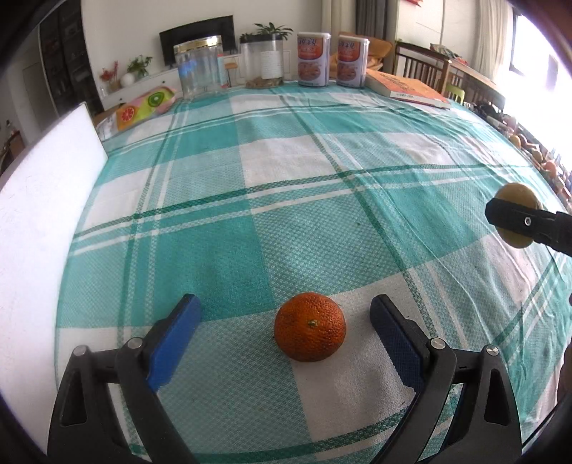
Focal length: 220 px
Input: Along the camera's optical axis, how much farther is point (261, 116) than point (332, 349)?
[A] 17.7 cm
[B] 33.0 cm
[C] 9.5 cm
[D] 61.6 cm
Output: A
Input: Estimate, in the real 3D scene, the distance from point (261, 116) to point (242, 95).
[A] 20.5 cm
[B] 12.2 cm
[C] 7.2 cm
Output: B
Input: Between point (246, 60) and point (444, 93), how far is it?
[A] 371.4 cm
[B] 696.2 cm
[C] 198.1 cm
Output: C
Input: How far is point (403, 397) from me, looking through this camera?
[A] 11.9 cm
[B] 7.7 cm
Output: B
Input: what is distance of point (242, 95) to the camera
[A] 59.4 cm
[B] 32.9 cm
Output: B
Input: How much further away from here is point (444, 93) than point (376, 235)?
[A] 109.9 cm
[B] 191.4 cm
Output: A
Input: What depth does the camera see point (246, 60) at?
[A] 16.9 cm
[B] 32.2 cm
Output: B
